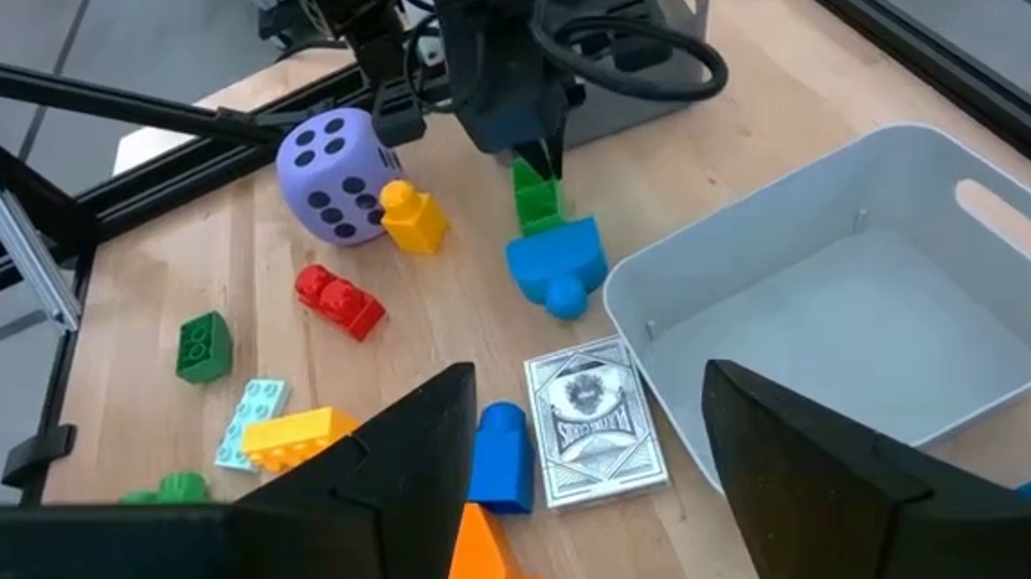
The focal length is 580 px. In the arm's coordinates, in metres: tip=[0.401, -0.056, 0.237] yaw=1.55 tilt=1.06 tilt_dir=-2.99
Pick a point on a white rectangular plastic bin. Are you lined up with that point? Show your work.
White rectangular plastic bin: at (842, 283)
Spot straight below the gripper: below the image
Offset right in the image ≈ 0.115 m
Offset up in the image ≈ 0.162 m
Image right, in the arm's axes = (cos(yaw), sin(yaw)) = (cos(1.55), sin(1.55)) = (0.021, 1.000)
Image up, in the arm's axes = (-sin(yaw), cos(yaw)) = (-1.000, 0.021)
Move = offset right × image right + offset up × image up = 0.115 × (0.021, 1.000) + 0.162 × (-1.000, 0.021) = (-0.160, 0.118) m
Goal = tip + move = (0.401, -0.056) + (-0.160, 0.118) = (0.241, 0.062) m
Length of the move = √((-0.160)² + 0.118²) = 0.199 m
Lined up (within 0.02 m)? 0.199 ≥ 0.02, so no
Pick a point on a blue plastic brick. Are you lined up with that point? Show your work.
Blue plastic brick: at (502, 452)
Spot straight below the gripper: below the image
Offset right in the image ≈ -0.089 m
Offset up in the image ≈ 0.073 m
Image right, in the arm's axes = (cos(yaw), sin(yaw)) = (cos(1.55), sin(1.55)) = (0.021, 1.000)
Image up, in the arm's axes = (-sin(yaw), cos(yaw)) = (-1.000, 0.021)
Move = offset right × image right + offset up × image up = -0.089 × (0.021, 1.000) + 0.073 × (-1.000, 0.021) = (-0.075, -0.087) m
Goal = tip + move = (0.401, -0.056) + (-0.075, -0.087) = (0.326, -0.143) m
Length of the move = √((-0.075)² + (-0.087)²) = 0.115 m
Lined up (within 0.02 m)? 0.115 ≥ 0.02, so no
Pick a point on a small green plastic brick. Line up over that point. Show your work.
Small green plastic brick: at (207, 344)
Spot straight below the gripper: below the image
Offset right in the image ≈ -0.334 m
Offset up in the image ≈ 0.190 m
Image right, in the arm's axes = (cos(yaw), sin(yaw)) = (cos(1.55), sin(1.55)) = (0.021, 1.000)
Image up, in the arm's axes = (-sin(yaw), cos(yaw)) = (-1.000, 0.021)
Move = offset right × image right + offset up × image up = -0.334 × (0.021, 1.000) + 0.190 × (-1.000, 0.021) = (-0.197, -0.330) m
Goal = tip + move = (0.401, -0.056) + (-0.197, -0.330) = (0.204, -0.386) m
Length of the move = √((-0.197)² + (-0.330)²) = 0.384 m
Already lined up (within 0.02 m)? 0.384 ≥ 0.02, so no
